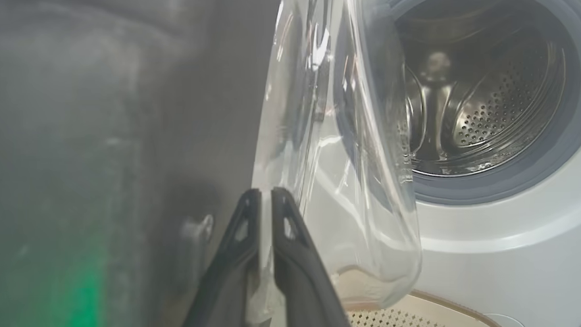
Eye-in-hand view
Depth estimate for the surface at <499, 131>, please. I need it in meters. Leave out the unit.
0.476
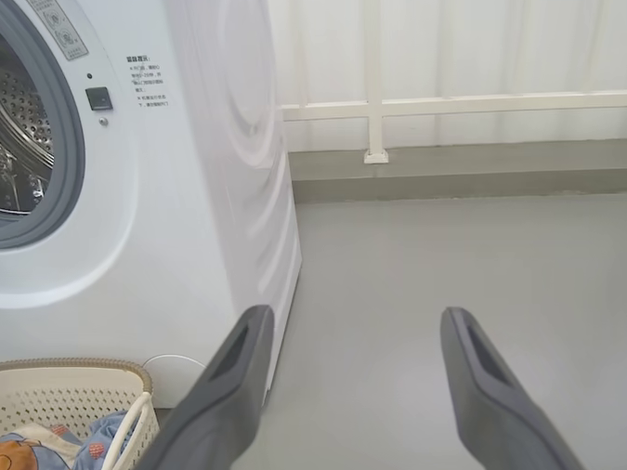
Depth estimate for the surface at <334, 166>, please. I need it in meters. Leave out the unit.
1.435
